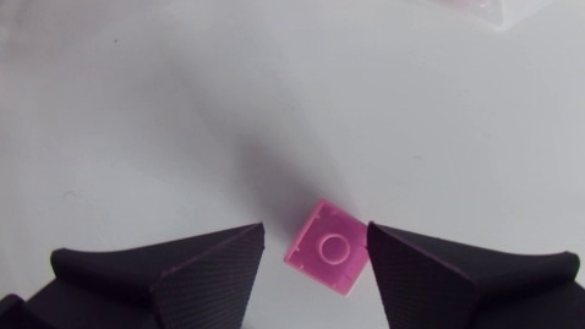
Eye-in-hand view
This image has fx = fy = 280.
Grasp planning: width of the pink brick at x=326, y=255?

3.2 centimetres

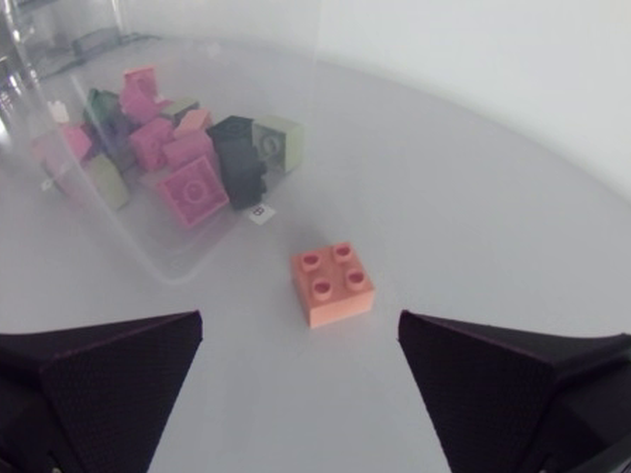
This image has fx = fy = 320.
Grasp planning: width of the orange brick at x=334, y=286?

3.3 centimetres

